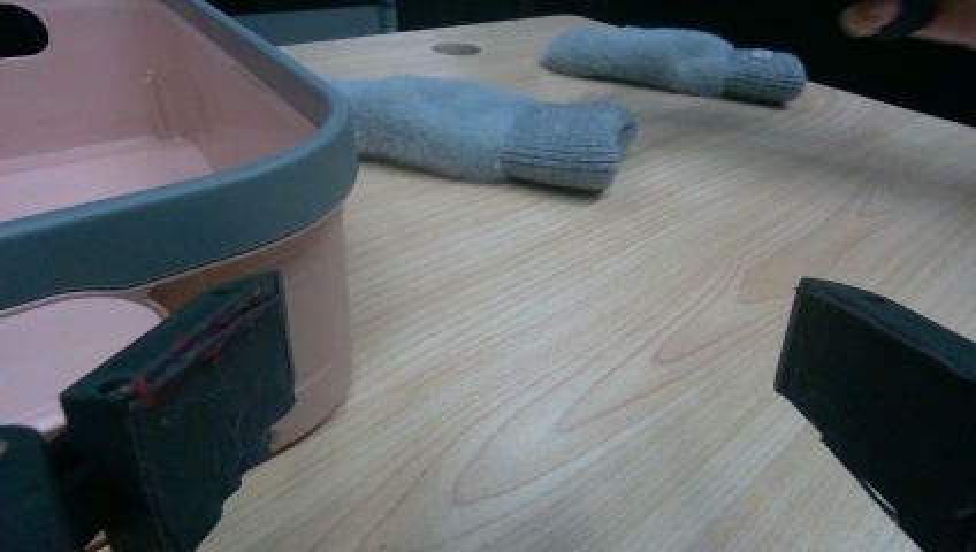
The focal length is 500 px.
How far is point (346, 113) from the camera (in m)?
0.114
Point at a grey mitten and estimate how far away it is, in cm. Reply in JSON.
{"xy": [680, 60], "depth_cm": 42.1}
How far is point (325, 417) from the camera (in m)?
0.150
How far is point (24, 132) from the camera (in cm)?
26.2
